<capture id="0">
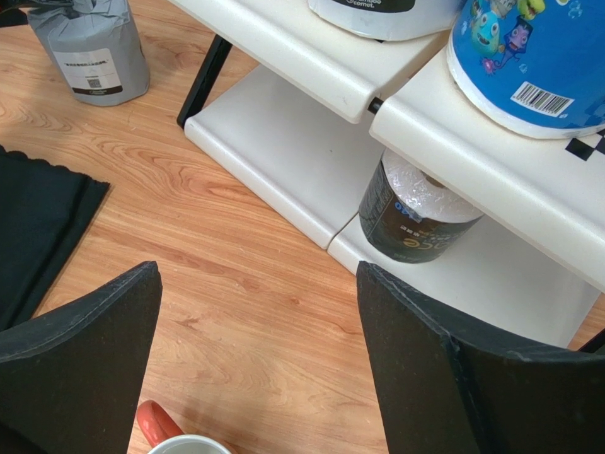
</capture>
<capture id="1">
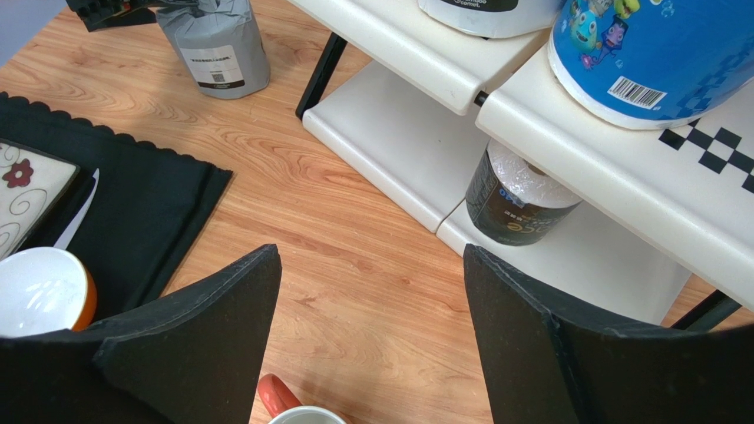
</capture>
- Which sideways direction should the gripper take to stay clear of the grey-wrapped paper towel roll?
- Left
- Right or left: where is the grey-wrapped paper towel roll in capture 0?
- Right
